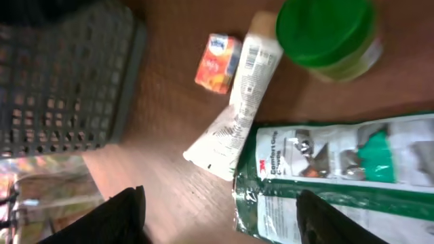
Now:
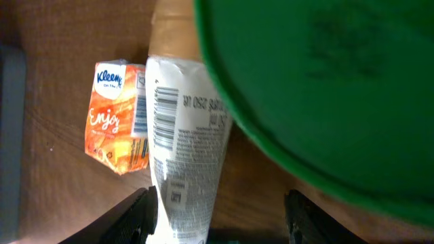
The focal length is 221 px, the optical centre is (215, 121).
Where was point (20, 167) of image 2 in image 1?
[130, 97]
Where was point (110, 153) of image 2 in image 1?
[210, 81]
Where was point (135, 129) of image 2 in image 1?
[227, 71]
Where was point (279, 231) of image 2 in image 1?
[286, 119]
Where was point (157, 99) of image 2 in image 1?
[250, 51]
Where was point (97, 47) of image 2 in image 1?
[205, 27]
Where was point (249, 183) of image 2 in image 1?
[278, 99]
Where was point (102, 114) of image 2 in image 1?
[210, 62]
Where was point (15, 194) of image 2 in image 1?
[125, 113]
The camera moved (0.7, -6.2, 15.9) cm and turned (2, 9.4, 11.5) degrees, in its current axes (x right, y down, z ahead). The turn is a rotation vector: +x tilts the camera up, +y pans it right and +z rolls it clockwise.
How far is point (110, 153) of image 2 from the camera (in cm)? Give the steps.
Same point in image 1: (210, 81)
Lens distortion: small
With the camera's turn undone = (210, 81) rotated by (-2, -9.4, -11.5) degrees = (166, 94)
Shift in y = 94 - 153 = -59 px
Pixels from centre = 94 - 121 = -27 px
Depth = (focal length · move down - pixels from centre · move ahead) / shift = (221 · (-6.2) - (-27) · 15.9) / (-59) = (-1370.2 - (-429.3)) / (-59) = -940.9 / (-59) = 15.9 cm
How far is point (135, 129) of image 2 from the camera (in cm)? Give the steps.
Same point in image 1: (227, 71)
Lens distortion: small
With the camera's turn undone = (227, 71) rotated by (-2, -9.4, -11.5) degrees = (181, 81)
Shift in y = 81 - 129 = -48 px
Pixels from centre = 81 - 121 = -40 px
Depth = (focal length · move down - pixels from centre · move ahead) / shift = (221 · (-6.2) - (-40) · 15.9) / (-48) = (-1370.2 - (-636)) / (-48) = -734.2 / (-48) = 15.3 cm
